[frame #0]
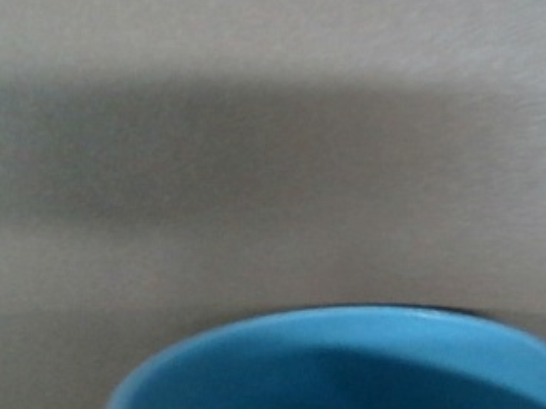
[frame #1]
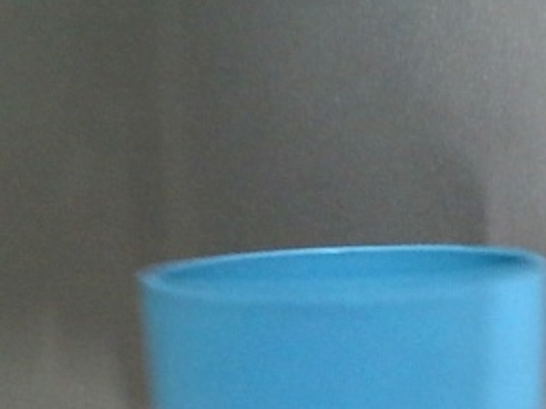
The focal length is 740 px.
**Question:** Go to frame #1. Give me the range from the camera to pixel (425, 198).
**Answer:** The distance from the camera to pixel (425, 198) is 0.189 metres.

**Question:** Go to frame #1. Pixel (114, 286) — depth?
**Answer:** From the lens, pixel (114, 286) is about 0.201 metres away.

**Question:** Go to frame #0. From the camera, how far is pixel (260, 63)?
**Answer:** The camera is separated from pixel (260, 63) by 0.151 metres.

